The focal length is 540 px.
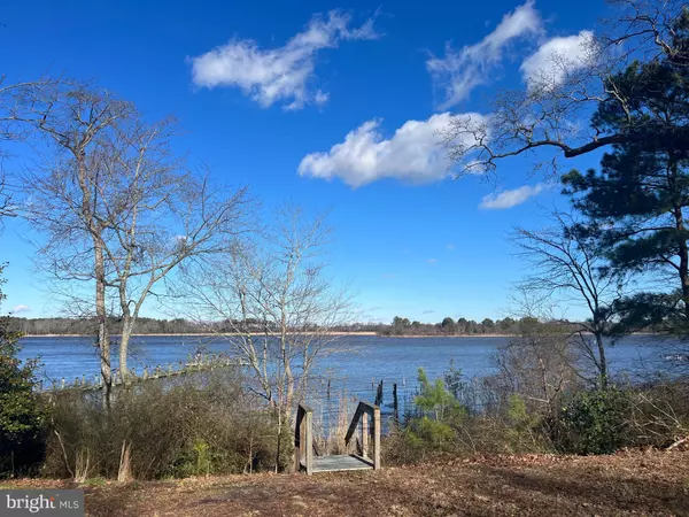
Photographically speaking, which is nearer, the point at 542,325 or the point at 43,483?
the point at 43,483

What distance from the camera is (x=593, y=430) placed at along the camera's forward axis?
9.45m

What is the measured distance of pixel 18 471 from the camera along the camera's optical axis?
9.51 meters

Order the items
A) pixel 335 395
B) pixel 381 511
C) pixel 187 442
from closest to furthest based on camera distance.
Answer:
pixel 381 511
pixel 187 442
pixel 335 395

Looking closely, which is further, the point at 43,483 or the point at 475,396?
the point at 475,396

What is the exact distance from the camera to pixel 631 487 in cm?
580

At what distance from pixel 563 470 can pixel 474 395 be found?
31.3 feet

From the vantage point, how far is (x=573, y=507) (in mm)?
5148

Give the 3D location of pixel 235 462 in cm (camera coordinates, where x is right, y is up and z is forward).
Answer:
(-208, -391, 1028)

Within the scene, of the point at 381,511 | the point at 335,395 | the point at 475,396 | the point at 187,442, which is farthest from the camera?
the point at 335,395

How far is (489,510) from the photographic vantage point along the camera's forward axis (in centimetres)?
512

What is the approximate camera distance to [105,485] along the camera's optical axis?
7.05 meters

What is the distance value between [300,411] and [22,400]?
4.64 meters

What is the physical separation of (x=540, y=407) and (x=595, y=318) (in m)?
3.16

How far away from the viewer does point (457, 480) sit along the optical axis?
21.3 ft

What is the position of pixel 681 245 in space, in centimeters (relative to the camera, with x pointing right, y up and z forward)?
(719, 28, 1144)

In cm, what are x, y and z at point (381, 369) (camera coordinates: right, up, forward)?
(260, -771, 3731)

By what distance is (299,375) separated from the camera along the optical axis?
13156 mm

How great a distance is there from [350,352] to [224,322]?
337cm

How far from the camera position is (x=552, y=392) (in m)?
14.0

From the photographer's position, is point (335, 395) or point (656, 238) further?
point (335, 395)

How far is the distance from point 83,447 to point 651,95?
13089mm

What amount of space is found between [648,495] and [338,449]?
28.5ft
